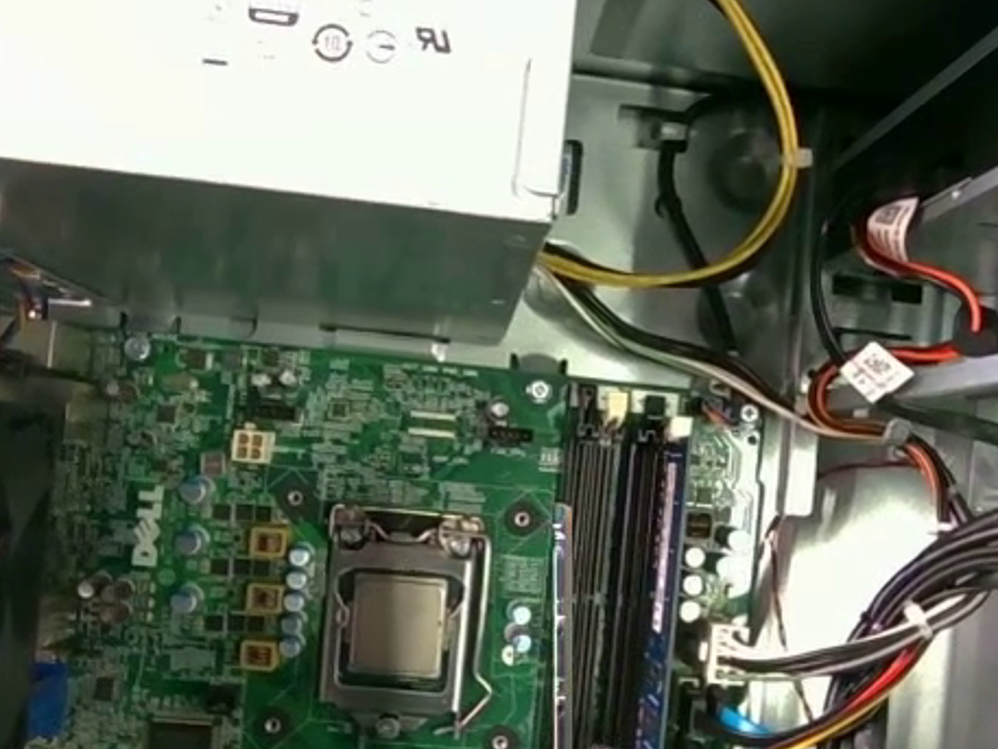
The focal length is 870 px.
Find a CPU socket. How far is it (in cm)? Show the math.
Position in the image: (405, 597)
Opposite edges: (400, 725), (410, 512)
Size in pixels = sqrt((410 - 400)^2 + (725 - 512)^2) = 213 px
True size ≈ 7.0 cm
Distance = focal length * true size / size in pixels = 870 * 7.0 / 213 = 28.6 cm
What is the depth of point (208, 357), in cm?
28.4
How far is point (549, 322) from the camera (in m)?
0.303
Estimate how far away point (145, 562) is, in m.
0.281
